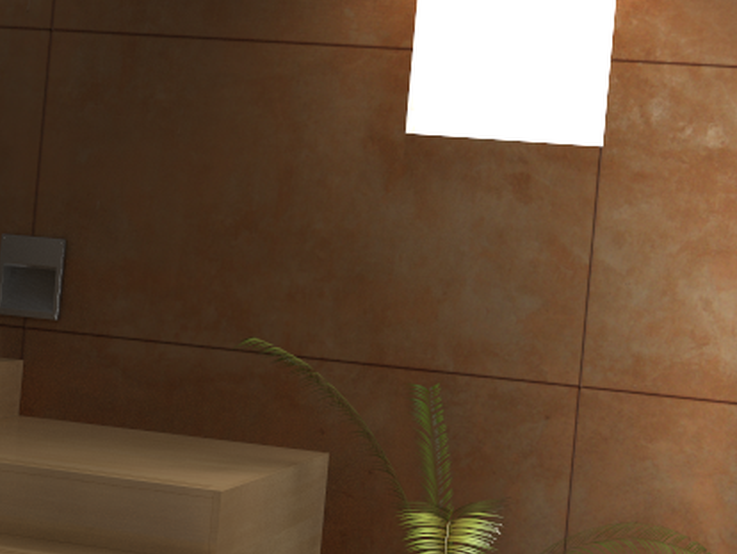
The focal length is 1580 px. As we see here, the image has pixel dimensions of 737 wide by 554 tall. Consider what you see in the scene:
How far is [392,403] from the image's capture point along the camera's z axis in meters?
4.82

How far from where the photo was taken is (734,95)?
15.0 feet

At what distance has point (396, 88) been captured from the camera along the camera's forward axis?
483cm

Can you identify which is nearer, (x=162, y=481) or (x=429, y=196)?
(x=162, y=481)

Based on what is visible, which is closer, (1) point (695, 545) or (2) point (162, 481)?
(2) point (162, 481)

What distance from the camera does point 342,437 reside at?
15.9ft

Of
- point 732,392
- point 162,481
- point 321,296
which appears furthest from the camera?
point 321,296

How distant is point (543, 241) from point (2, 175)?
70.4 inches

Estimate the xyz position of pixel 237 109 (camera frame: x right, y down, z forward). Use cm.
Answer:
(-41, -53, 496)

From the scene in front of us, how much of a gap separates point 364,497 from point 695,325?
1.13m

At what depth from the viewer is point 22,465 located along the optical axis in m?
4.03

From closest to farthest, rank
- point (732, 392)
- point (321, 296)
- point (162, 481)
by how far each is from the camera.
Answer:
point (162, 481)
point (732, 392)
point (321, 296)

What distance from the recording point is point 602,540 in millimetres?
4393

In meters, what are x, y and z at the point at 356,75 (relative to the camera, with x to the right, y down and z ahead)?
(-0.04, -0.62, 4.86)

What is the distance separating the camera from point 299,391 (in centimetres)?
489

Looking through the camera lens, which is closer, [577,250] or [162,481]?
[162,481]

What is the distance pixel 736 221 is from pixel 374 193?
1.08 metres

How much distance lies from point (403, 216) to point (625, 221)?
0.67 metres

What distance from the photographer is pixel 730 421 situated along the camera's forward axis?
4.58 m

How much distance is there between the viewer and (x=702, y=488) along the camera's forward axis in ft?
15.1

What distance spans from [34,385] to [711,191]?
2.22 m

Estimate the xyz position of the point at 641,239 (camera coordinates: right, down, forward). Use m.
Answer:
(0.80, -0.11, 4.65)

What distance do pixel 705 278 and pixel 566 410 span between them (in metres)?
0.56
